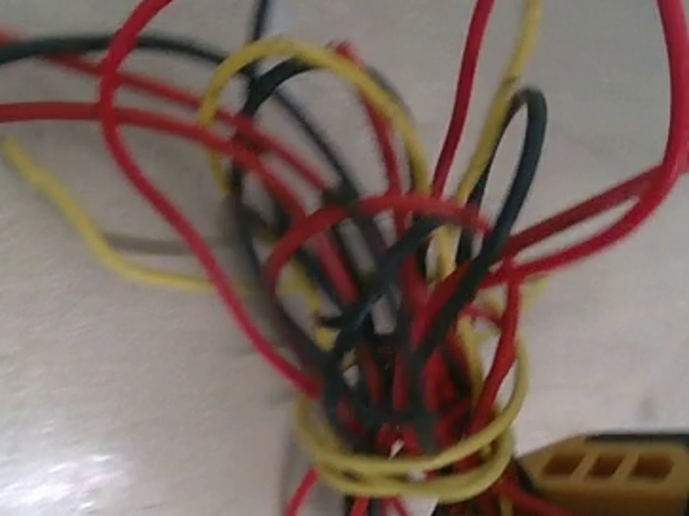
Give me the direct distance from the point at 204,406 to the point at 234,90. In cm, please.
I'd say 7.4 cm.
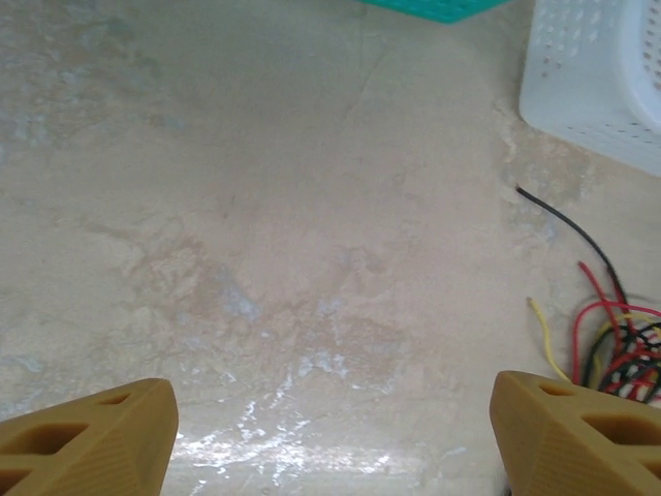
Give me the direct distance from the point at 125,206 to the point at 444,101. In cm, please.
I'd say 20.4 cm.
